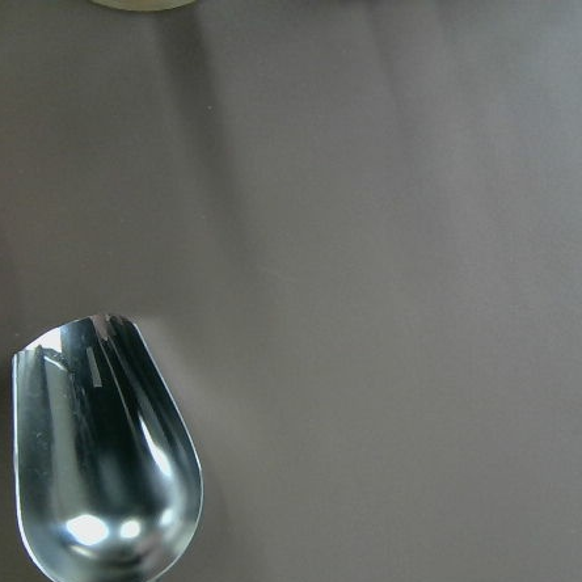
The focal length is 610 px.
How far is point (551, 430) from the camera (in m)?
0.366
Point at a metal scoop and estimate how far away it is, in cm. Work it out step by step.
Pixel: (105, 455)
Edges: (16, 473), (199, 470)
Size in the image = √((199 - 16)² + (473 - 470)²) = 183 px
Physical size ≈ 9.7 cm
Distance = focal length × physical size / size in the image = 610 × 9.7 / 183 = 32.3 cm
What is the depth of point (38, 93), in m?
0.349
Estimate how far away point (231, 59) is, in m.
0.355
